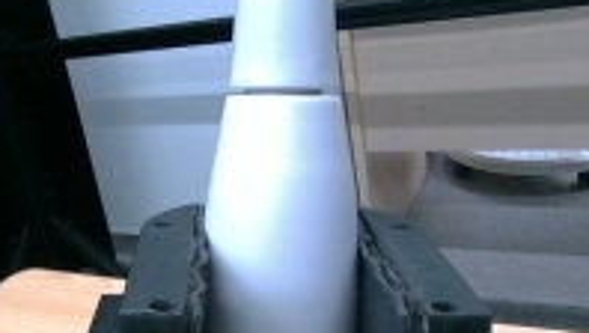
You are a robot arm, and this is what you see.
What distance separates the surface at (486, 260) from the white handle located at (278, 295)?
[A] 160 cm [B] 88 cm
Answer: [A] 160 cm
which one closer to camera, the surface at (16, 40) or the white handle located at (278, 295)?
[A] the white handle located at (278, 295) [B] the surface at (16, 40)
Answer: [A] the white handle located at (278, 295)
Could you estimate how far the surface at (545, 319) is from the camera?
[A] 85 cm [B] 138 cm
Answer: [B] 138 cm
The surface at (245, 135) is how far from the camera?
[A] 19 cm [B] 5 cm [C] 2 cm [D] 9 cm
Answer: [D] 9 cm
